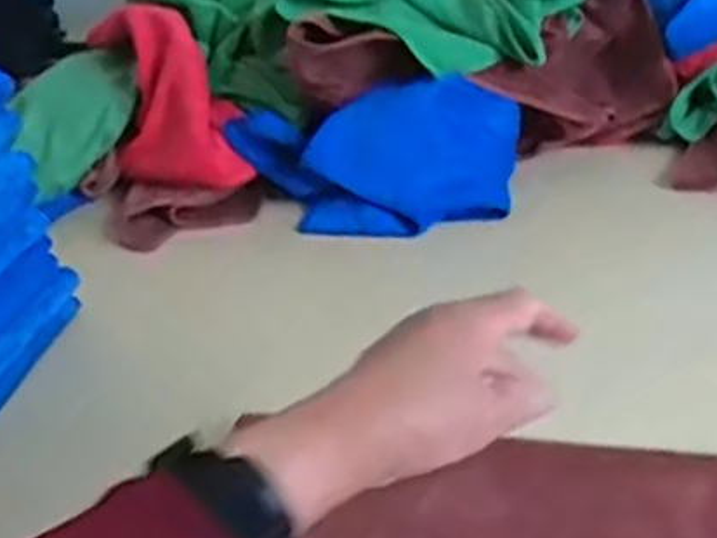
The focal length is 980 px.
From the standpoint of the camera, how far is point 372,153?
0.878 meters

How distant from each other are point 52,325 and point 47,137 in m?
0.304

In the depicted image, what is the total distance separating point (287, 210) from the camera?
0.905 meters

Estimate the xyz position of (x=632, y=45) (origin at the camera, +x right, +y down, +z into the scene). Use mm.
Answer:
(281, -229, 996)

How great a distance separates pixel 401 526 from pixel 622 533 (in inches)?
4.63

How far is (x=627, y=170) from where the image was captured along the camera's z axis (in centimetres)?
90.8

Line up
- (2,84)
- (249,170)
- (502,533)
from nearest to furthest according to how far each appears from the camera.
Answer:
1. (502,533)
2. (2,84)
3. (249,170)

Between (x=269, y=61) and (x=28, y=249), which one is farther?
(x=269, y=61)

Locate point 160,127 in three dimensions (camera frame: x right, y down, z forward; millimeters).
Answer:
(-190, -136, 952)

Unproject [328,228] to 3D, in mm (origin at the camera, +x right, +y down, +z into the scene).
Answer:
(-26, -36, 875)

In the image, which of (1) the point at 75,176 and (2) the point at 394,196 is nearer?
(2) the point at 394,196

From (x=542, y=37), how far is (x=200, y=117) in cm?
33.9

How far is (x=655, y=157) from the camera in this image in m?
0.930

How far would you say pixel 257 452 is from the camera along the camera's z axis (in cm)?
35.7

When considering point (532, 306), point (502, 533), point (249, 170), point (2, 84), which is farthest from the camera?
point (249, 170)

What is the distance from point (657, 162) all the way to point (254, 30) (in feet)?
1.395

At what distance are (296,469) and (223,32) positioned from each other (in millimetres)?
763

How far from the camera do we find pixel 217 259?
0.875 metres

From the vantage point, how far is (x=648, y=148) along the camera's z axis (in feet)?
3.099

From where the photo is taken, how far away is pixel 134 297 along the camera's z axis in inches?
33.59

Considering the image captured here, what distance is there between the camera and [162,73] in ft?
3.132

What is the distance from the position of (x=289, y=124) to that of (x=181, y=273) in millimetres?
185

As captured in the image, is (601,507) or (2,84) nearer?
(601,507)
